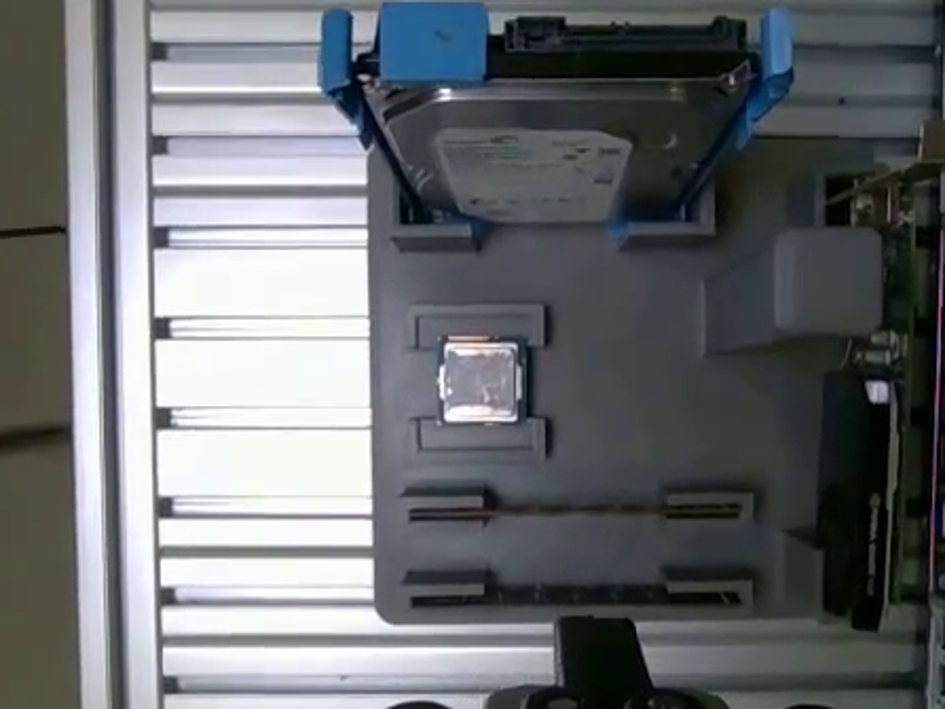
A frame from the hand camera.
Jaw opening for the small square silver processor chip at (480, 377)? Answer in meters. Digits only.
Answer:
0.035
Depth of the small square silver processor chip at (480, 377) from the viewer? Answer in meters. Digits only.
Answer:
0.343
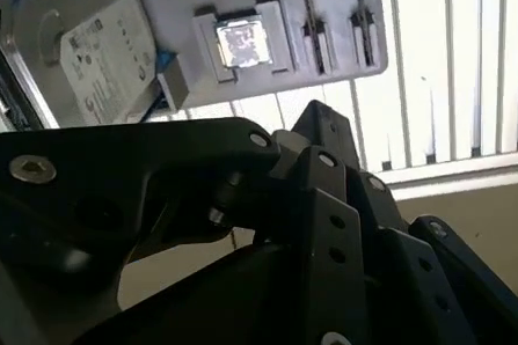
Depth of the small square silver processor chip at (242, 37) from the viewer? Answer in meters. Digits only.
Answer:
0.332
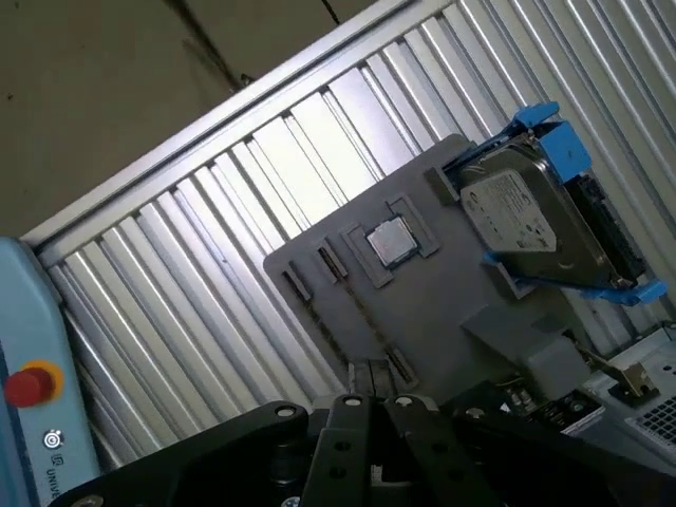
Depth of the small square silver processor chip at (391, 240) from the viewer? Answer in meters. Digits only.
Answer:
0.348
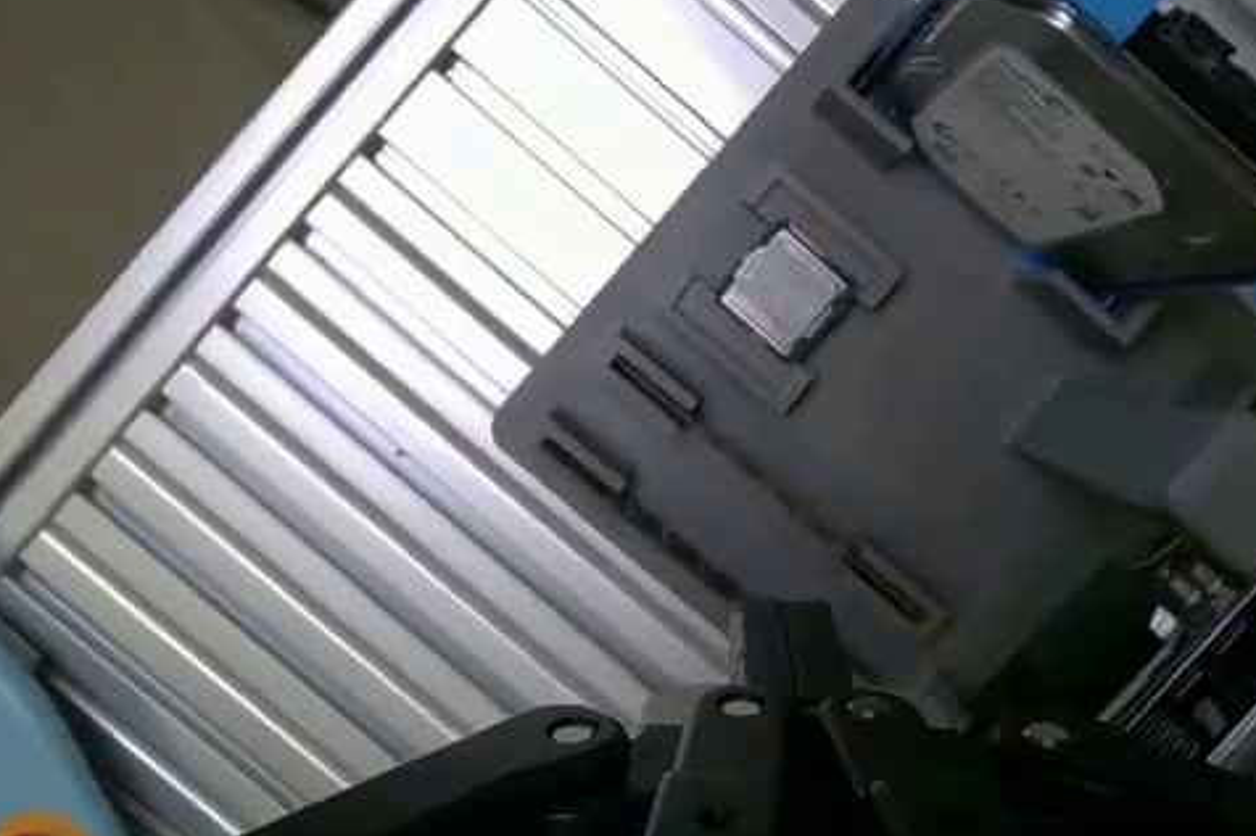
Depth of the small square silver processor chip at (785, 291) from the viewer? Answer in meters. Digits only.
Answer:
0.348
